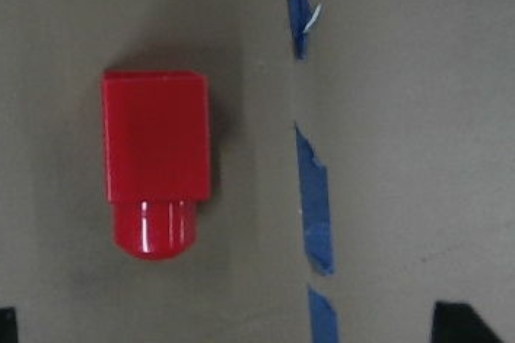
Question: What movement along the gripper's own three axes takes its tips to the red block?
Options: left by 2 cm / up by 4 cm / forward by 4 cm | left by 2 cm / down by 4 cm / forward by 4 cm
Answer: left by 2 cm / up by 4 cm / forward by 4 cm

